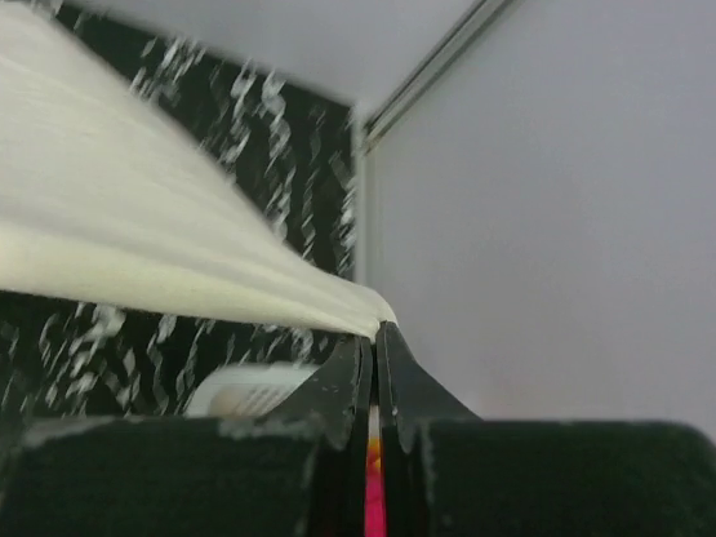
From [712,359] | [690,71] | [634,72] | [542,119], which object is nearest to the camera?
[712,359]

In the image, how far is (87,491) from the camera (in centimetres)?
3.2

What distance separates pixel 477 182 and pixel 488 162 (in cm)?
2.4

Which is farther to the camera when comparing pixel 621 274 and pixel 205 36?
pixel 205 36

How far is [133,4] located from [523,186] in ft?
1.567

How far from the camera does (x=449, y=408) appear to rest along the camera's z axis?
0.268 ft

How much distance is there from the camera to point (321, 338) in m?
0.579

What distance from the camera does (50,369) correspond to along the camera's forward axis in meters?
0.447

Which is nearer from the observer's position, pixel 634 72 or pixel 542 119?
pixel 634 72

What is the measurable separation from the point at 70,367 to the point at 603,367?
44.6cm

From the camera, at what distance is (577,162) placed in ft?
1.382

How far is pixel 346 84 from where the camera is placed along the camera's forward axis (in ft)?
2.251

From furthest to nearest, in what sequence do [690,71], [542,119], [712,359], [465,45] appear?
[465,45]
[542,119]
[690,71]
[712,359]

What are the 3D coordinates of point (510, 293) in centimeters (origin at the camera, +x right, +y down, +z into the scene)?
(14.2, 2.3, 46.6)

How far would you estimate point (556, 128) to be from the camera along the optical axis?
1.466ft

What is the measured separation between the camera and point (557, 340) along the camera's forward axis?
0.409 meters

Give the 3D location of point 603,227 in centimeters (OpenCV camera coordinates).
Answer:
(19.3, -3.2, 38.7)

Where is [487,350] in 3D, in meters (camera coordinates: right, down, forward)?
(0.124, 0.078, 0.480)

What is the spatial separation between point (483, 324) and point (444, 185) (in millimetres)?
180

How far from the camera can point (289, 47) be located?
0.629 metres

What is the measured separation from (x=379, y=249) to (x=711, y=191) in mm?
405

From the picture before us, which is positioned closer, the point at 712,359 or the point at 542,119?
the point at 712,359

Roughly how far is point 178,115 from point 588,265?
46.8 centimetres
